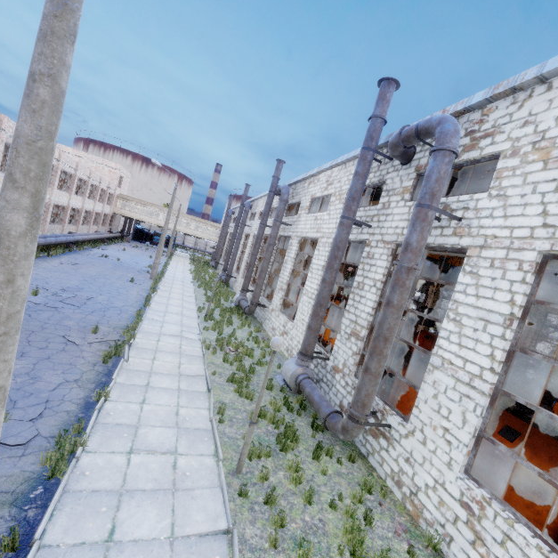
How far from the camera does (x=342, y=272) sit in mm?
46486

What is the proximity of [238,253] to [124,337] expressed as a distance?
24.6 metres

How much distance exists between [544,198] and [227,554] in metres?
9.44

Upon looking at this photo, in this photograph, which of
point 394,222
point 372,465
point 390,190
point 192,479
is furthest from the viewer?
point 390,190

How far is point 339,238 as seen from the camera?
37.6ft

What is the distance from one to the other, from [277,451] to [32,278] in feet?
58.0

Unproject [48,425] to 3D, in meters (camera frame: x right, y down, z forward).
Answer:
(-5.39, 3.44, 6.66)

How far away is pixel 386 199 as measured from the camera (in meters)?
11.2

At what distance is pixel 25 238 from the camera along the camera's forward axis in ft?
10.2

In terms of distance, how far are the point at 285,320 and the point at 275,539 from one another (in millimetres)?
12258

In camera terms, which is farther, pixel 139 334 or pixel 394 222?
pixel 139 334

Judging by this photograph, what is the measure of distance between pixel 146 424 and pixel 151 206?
51.1 meters

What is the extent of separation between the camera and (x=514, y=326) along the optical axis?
6.14 metres

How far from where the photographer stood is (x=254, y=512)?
5988 millimetres

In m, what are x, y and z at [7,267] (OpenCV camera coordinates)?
(-2.90, -0.12, 3.05)

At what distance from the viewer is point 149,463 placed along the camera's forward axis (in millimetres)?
6445

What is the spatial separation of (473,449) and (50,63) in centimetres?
963

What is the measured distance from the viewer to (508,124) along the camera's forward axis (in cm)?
731

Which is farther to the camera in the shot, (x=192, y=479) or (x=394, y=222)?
(x=394, y=222)

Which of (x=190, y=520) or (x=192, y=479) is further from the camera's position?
(x=192, y=479)

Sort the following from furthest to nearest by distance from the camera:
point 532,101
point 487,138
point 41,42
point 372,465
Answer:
point 372,465, point 487,138, point 532,101, point 41,42

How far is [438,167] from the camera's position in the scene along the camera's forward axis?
24.8 feet

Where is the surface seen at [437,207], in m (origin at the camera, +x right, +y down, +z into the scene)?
(4.25, -1.91, 7.65)
